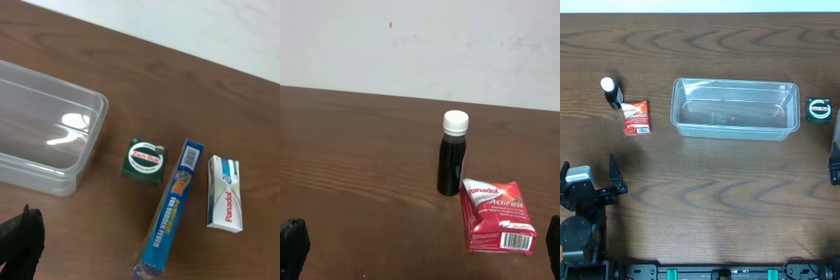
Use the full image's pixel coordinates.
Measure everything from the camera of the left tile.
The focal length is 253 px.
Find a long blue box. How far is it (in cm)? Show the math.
Pixel: (172, 206)
Opposite edges: (158, 207), (181, 215)
Apparent size = √((181 − 158)² + (215 − 207)²) = 24 px
True size ≈ 2.7 cm
Depth = focal length × true size ÷ apparent size = 253 × 2.7 ÷ 24 = 28.5 cm
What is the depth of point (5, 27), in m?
0.494
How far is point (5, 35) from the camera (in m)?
0.484
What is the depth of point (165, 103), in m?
0.514
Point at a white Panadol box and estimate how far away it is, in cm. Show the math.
Pixel: (224, 193)
Opposite edges: (225, 229), (225, 158)
Apparent size = 229 − 158 = 71 px
True size ≈ 11.9 cm
Depth = focal length × true size ÷ apparent size = 253 × 11.9 ÷ 71 = 42.4 cm
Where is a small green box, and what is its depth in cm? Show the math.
Pixel: (145, 160)
Opposite edges: (126, 156), (163, 167)
Apparent size = √((163 − 126)² + (167 − 156)²) = 39 px
True size ≈ 6.1 cm
Depth = focal length × true size ÷ apparent size = 253 × 6.1 ÷ 39 = 39.6 cm
